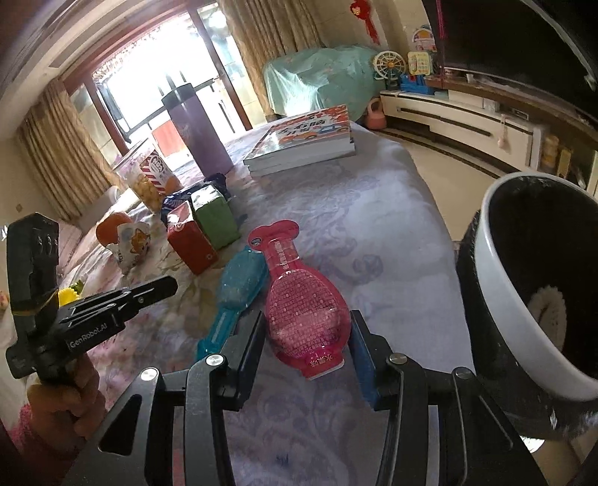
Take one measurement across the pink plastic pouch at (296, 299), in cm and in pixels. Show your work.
Physical span ≈ 3.7 cm
Opposite edges: (265, 308), (335, 288)
Span in pixels = sqrt((335 - 265)^2 + (308 - 288)^2) = 73 px
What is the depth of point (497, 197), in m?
0.120
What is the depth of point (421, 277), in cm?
12.2
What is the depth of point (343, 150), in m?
0.266
